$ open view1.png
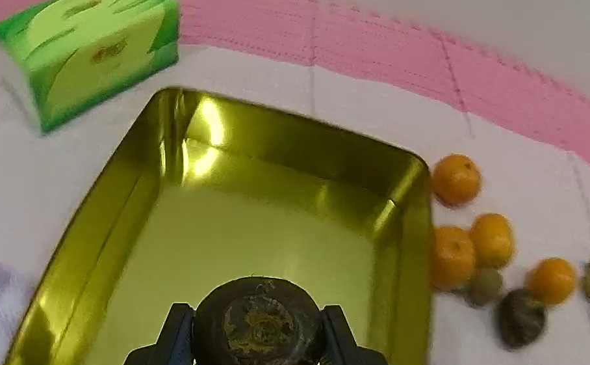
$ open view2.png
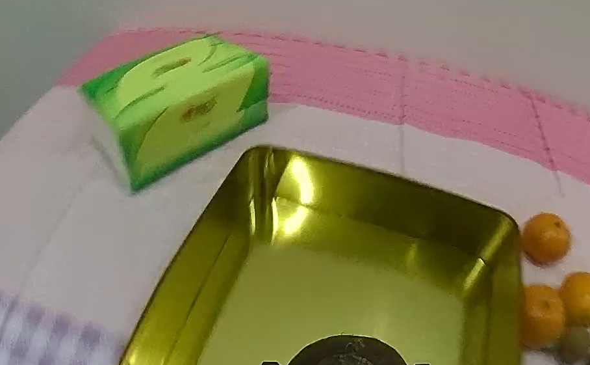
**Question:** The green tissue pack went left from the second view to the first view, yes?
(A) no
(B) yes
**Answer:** B

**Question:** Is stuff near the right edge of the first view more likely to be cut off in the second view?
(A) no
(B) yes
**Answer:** B

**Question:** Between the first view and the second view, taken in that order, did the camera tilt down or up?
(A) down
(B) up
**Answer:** B

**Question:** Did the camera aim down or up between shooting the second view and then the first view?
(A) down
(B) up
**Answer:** A

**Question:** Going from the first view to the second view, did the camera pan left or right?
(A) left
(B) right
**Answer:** A

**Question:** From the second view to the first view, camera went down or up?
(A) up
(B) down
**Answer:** B

